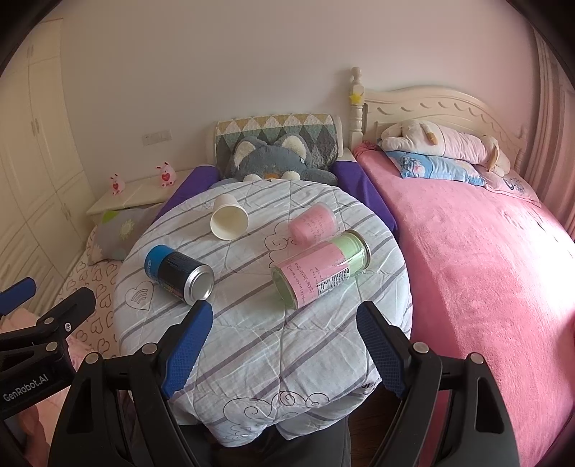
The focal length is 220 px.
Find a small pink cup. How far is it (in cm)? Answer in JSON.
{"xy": [312, 223], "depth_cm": 36.7}
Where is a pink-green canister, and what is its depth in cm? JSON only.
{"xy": [319, 269], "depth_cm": 28.1}
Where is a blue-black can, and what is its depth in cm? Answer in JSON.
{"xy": [178, 273], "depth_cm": 29.0}
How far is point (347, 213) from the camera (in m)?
0.467
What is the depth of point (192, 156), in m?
1.367
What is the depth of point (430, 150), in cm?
95.4
